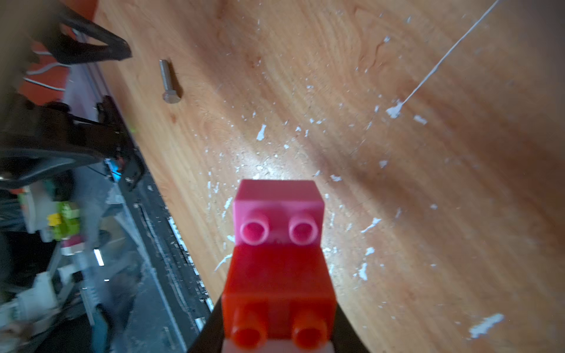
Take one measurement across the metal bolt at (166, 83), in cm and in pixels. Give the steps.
Physical span ~ 7.3 cm
Endpoints: (159, 59), (173, 103)
Span in the image = sqrt((173 - 159)**2 + (103 - 59)**2) = 46 px
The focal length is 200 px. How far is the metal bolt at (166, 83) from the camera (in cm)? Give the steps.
Depth = focal length * physical span / span in the image = 200 * 7.3 / 46 = 31.7 cm
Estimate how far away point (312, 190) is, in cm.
8.5
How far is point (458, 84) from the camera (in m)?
0.15
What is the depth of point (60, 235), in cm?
57.1
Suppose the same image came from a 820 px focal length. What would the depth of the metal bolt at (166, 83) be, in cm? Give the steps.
Depth = focal length * physical span / span in the image = 820 * 7.3 / 46 = 130.1 cm
